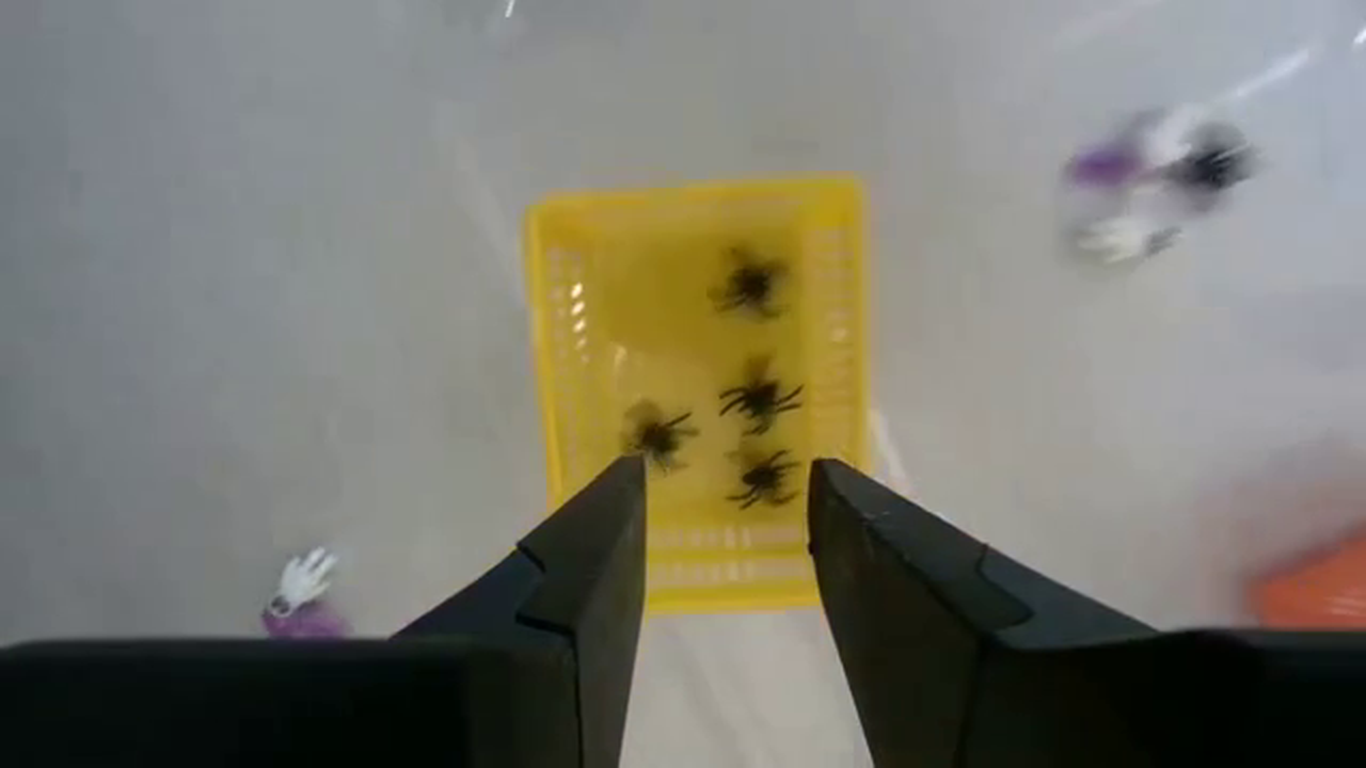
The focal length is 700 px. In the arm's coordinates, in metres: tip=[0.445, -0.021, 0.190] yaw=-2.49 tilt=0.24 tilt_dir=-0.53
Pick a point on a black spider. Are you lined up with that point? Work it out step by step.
Black spider: pixel (756, 397)
Where the gripper would land: (745, 367)
Gap right in the picture ≈ 0.005 m
Gap up in the picture ≈ -0.012 m
Picture right, in the arm's axes = (cos(yaw), sin(yaw)) = (cos(-2.49), sin(-2.49)) = (-0.795, -0.606)
Picture up, in the arm's axes = (-sin(yaw), cos(yaw)) = (0.606, -0.795)
Move = gap right × picture right + gap up × picture up = 0.005 × (-0.795, -0.606) + (-0.012) × (0.606, -0.795) = (-0.011, 0.007) m
Goal = tip + move = (0.445, -0.021) + (-0.011, 0.007) = (0.434, -0.014) m
Distance to move = √((-0.011)² + 0.007²) = 0.013 m
Lined up (within 0.02 m)? 0.013 < 0.02, so yes
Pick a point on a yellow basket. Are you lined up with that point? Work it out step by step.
Yellow basket: pixel (662, 329)
Where the gripper would land: (745, 367)
Gap right in the picture ≈ -0.034 m
Gap up in the picture ≈ 0.016 m
Picture right, in the arm's axes = (cos(yaw), sin(yaw)) = (cos(-2.49), sin(-2.49)) = (-0.795, -0.606)
Picture up, in the arm's axes = (-sin(yaw), cos(yaw)) = (0.606, -0.795)
Move = gap right × picture right + gap up × picture up = -0.034 × (-0.795, -0.606) + 0.016 × (0.606, -0.795) = (0.037, 0.008) m
Goal = tip + move = (0.445, -0.021) + (0.037, 0.008) = (0.482, -0.013) m
Distance to move = √(0.037² + 0.008²) = 0.038 m
Lined up (within 0.02 m)? 0.038 ≥ 0.02, so no
